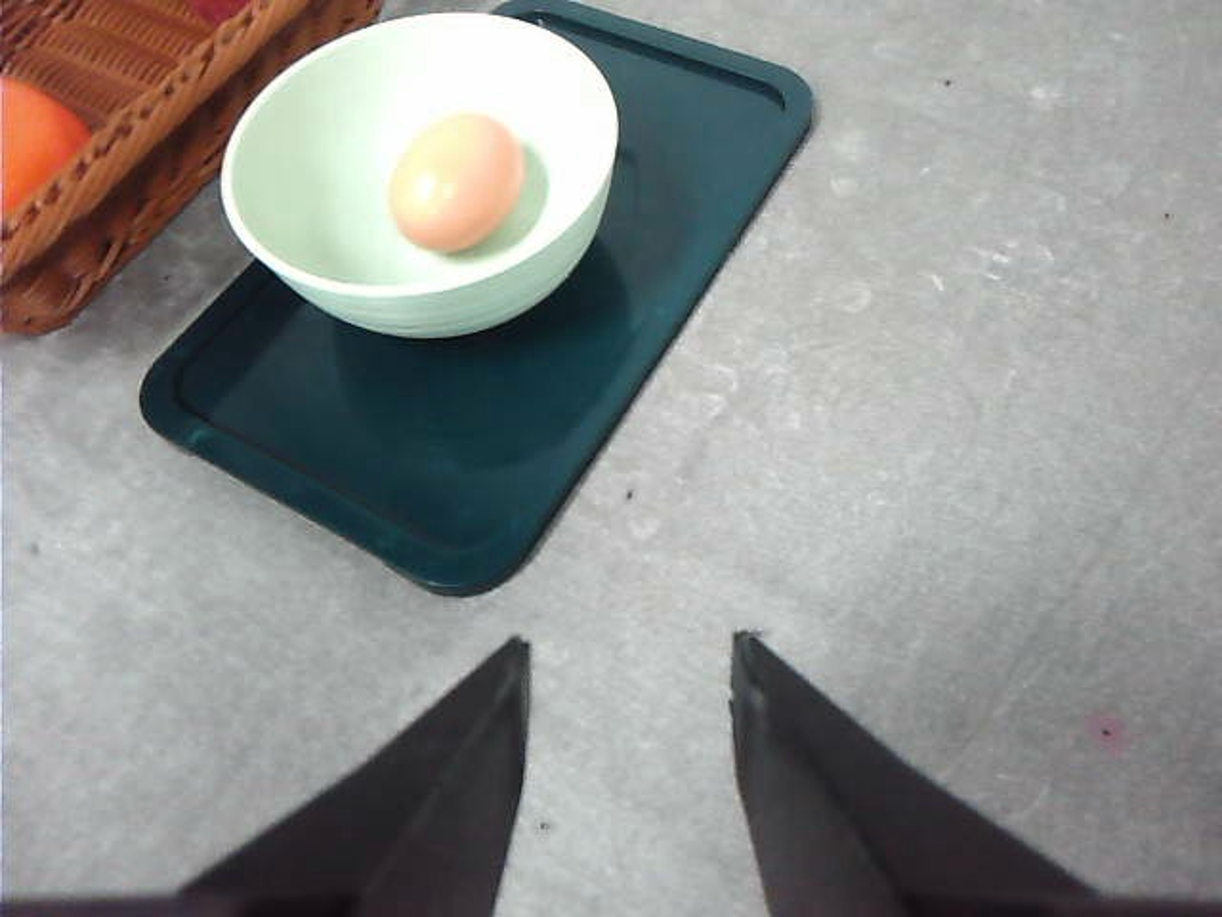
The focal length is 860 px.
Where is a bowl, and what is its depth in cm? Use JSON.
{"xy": [319, 138], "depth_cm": 32.1}
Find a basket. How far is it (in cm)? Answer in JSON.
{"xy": [125, 48], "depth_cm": 41.5}
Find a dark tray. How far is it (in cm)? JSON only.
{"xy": [440, 453], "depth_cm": 30.2}
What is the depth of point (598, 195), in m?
0.28
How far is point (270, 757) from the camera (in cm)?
26.0
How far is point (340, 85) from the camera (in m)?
0.32
